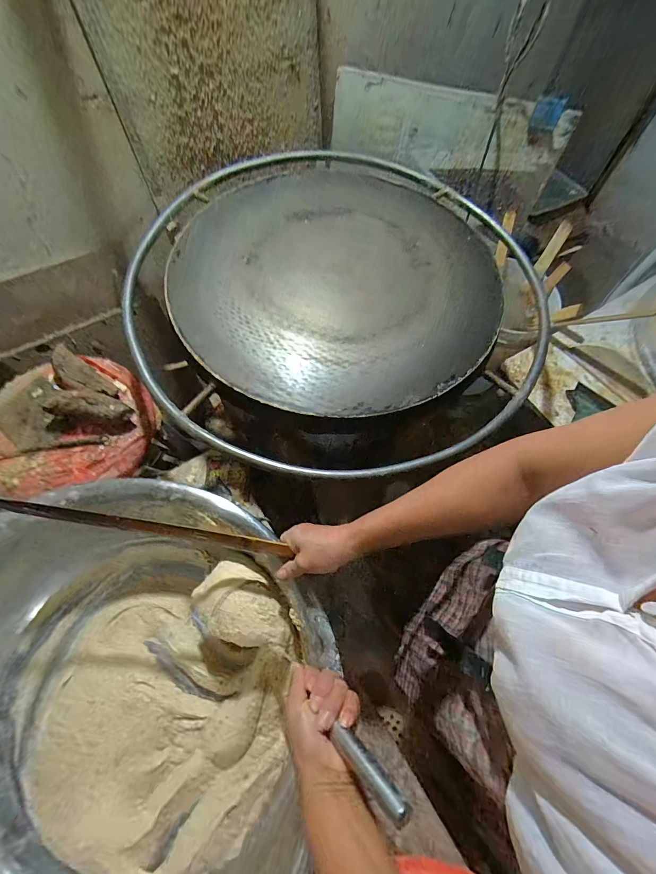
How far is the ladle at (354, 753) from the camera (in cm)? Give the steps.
Edges: (233, 560), (398, 827)
Actual size ~ 38.3 cm
Apparent size = sqrt((398 - 233)**2 + (827 - 560)**2) = 314 px
Focal length ~ 340 px
Depth = focal length * actual size / apparent size = 340 * 38.3 / 314 = 41.5 cm
